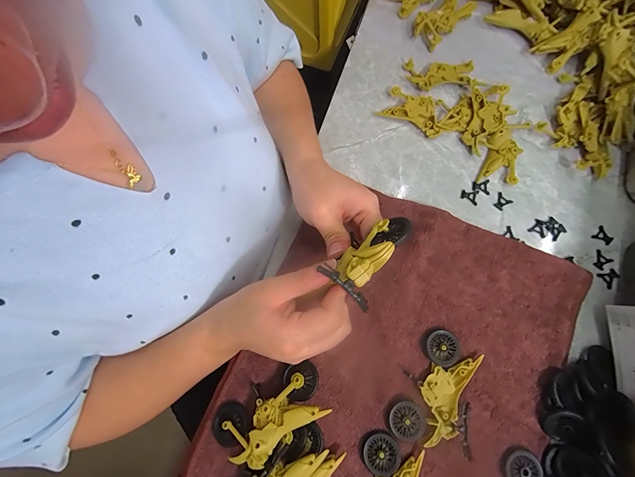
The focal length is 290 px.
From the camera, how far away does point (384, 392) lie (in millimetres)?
306

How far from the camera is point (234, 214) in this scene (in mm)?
255

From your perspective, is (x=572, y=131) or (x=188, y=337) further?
(x=572, y=131)

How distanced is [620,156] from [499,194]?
18.0cm

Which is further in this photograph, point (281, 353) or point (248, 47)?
point (248, 47)

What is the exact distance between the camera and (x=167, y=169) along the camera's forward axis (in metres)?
0.203

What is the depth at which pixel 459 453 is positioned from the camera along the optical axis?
0.967ft

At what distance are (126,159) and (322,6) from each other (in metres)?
0.413

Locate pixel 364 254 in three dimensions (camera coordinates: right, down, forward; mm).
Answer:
(35, 11, 210)

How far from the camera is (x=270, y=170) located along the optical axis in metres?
0.278

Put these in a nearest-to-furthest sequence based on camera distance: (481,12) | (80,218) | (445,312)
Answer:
(80,218), (445,312), (481,12)

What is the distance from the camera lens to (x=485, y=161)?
0.380m

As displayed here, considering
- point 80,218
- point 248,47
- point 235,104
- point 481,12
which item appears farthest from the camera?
point 481,12

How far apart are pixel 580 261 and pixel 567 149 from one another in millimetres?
150

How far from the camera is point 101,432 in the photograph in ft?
0.865

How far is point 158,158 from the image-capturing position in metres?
0.197

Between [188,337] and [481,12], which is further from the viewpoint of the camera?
[481,12]

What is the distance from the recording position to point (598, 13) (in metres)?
0.386

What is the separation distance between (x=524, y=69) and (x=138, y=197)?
53.3 centimetres

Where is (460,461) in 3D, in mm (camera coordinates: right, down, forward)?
(147, 229, 294)

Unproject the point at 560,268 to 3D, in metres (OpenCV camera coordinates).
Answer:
(0.285, 0.035, 0.334)

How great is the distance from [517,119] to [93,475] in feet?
5.227

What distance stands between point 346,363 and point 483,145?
330 mm
